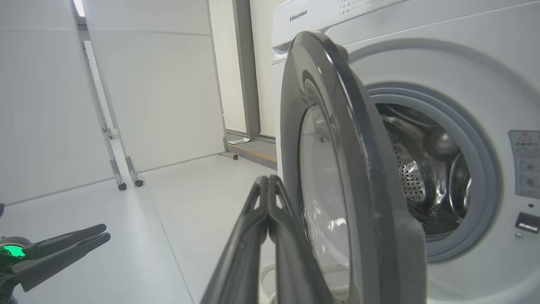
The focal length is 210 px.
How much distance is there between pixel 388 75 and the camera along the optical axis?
34.4 centimetres

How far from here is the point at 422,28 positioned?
0.277 metres

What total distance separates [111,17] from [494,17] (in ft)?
6.231

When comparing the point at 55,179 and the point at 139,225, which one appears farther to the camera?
the point at 55,179

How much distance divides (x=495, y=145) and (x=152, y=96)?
183.7cm

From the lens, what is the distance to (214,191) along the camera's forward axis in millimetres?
1419

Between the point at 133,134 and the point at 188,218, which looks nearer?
the point at 188,218

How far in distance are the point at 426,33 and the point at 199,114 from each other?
5.705ft

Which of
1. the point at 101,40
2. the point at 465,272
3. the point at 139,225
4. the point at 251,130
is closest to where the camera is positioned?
the point at 465,272

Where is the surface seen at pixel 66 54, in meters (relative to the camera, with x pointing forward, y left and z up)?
(1.288, 1.320, 0.635)

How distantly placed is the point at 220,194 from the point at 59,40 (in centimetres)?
143.2

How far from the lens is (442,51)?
0.271 meters

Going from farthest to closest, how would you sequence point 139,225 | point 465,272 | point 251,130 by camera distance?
point 251,130 > point 139,225 > point 465,272

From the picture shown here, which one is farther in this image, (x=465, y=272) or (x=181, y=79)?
(x=181, y=79)

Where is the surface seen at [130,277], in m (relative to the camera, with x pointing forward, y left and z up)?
(0.800, 0.546, -0.496)

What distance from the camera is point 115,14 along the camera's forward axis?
4.446ft

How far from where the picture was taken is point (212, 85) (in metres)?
1.759

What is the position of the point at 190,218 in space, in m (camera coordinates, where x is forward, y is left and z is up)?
(1.169, 0.439, -0.373)

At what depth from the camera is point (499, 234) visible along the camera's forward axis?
26.8 cm

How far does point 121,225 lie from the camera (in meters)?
1.138

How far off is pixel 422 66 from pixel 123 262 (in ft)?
3.922

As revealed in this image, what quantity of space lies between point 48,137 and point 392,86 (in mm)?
1928

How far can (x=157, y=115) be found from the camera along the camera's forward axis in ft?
5.352
